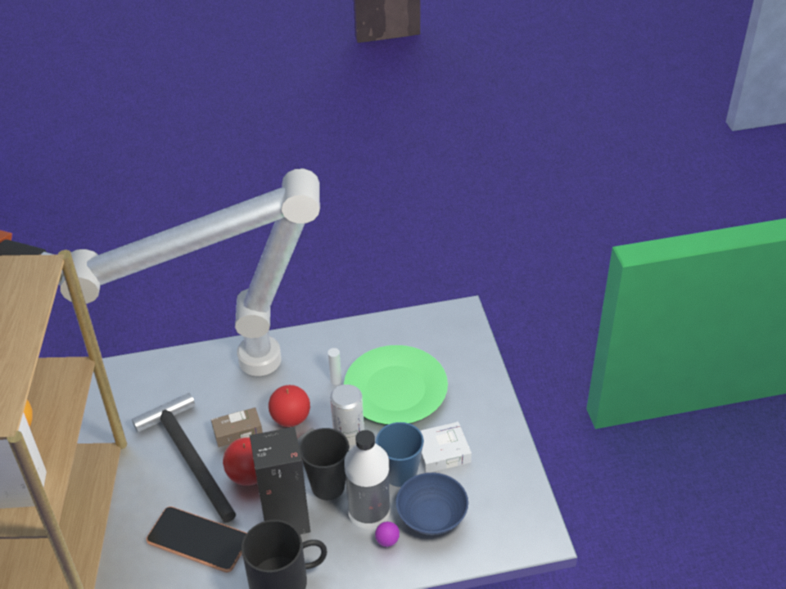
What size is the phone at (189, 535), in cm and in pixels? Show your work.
True size ≈ 15.5 cm
Edge pixels: (155, 523), (241, 554)
Size in pixels = sqrt((241 - 155)^2 + (554 - 523)^2) = 91 px
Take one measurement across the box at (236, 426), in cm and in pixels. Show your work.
True size ≈ 8.1 cm
Edge pixels: (214, 433), (259, 420)
Size in pixels = sqrt((259 - 214)^2 + (433 - 420)^2) = 47 px
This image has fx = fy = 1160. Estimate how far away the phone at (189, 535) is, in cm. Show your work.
Distance = focal length * true size / size in pixels = 1160 * 15.5 / 91 = 197.6 cm
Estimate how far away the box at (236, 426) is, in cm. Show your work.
Distance = focal length * true size / size in pixels = 1160 * 8.1 / 47 = 199.9 cm
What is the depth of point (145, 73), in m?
4.430
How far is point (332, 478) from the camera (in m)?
1.865
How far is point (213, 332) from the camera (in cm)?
346.6
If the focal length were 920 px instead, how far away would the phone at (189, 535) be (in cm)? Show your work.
Distance = focal length * true size / size in pixels = 920 * 15.5 / 91 = 156.7 cm
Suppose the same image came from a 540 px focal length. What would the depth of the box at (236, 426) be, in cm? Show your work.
Distance = focal length * true size / size in pixels = 540 * 8.1 / 47 = 93.1 cm
